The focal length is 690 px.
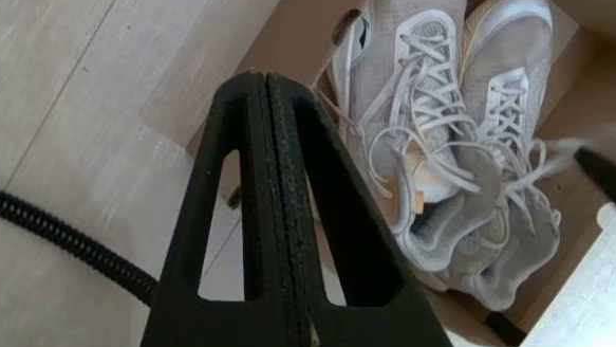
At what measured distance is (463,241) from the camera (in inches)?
23.93

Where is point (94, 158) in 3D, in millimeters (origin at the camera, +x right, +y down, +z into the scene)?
(-182, -13, 568)

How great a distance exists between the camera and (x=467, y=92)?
63.0cm

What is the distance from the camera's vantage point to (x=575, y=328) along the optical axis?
895 millimetres

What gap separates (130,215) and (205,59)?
0.152 metres

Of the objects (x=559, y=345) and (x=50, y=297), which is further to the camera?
(x=559, y=345)

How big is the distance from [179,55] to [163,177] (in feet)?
0.357

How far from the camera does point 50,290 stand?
1.946ft

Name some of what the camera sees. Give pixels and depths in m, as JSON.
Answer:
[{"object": "box", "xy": [585, 85], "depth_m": 0.723}]

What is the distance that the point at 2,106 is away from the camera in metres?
0.522

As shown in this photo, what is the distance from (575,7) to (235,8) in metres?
0.321

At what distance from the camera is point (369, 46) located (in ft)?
1.893

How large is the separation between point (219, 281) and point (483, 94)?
28.4 centimetres

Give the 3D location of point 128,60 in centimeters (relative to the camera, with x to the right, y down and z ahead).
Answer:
(-14.9, -9.3, 55.0)

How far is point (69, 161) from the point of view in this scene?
1.836 ft

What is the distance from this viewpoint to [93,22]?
0.528 metres

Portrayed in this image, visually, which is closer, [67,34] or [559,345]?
[67,34]
